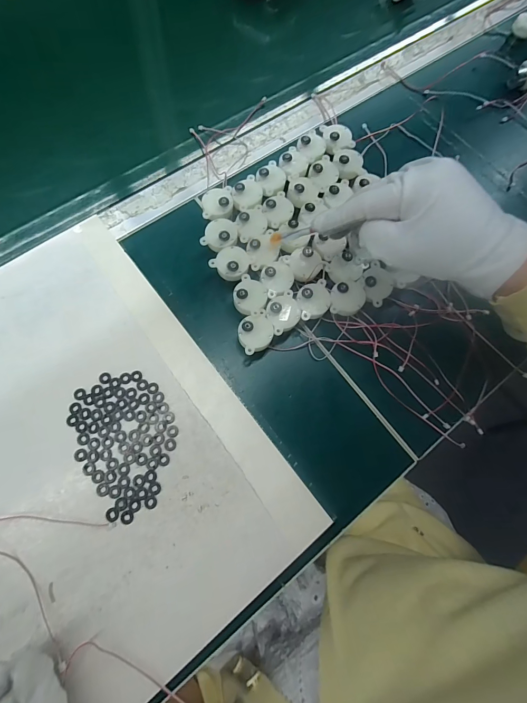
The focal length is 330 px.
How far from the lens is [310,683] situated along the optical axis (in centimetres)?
23.3

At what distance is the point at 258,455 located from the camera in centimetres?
29.5

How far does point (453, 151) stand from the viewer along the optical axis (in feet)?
1.345

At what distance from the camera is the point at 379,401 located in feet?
1.055

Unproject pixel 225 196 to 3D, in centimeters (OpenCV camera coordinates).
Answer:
(-4.1, -16.2, 33.1)

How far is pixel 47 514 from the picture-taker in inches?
10.31

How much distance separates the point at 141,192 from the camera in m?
0.347

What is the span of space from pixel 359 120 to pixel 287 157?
13.3 centimetres

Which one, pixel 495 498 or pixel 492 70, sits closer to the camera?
pixel 492 70

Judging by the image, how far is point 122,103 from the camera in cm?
71.5

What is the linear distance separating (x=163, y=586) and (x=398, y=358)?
0.284 m

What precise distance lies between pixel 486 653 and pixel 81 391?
1.082 ft

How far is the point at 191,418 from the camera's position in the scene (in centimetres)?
29.6

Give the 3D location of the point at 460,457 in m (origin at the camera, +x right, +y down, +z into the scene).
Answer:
(0.645, 0.346, 1.155)

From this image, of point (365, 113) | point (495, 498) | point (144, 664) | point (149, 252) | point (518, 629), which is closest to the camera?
point (518, 629)

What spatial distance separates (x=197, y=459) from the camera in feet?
0.941

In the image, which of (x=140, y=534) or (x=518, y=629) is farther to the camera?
(x=140, y=534)

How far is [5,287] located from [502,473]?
1.281 m

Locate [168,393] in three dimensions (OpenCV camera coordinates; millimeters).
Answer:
(-90, 38, 299)

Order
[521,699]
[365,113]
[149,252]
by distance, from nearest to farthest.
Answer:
[521,699] < [149,252] < [365,113]

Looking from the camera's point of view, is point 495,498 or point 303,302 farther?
point 495,498

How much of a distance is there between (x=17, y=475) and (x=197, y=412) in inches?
6.32

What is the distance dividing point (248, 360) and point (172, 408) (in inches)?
3.30
